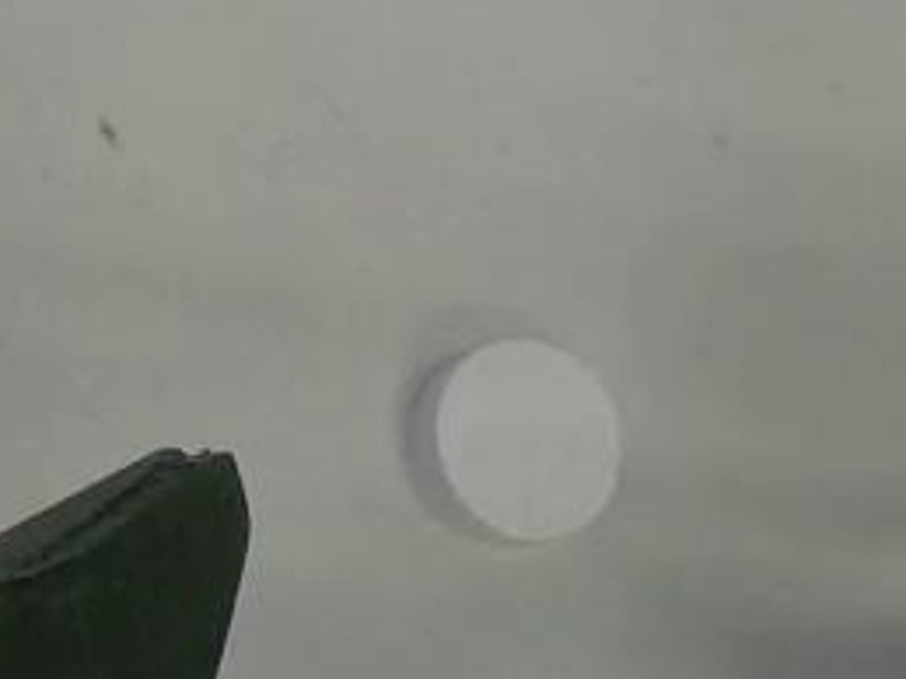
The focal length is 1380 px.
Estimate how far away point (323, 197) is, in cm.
26.1
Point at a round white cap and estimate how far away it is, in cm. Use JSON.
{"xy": [515, 439], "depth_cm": 25.6}
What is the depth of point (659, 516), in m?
0.276
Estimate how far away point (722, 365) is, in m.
0.296
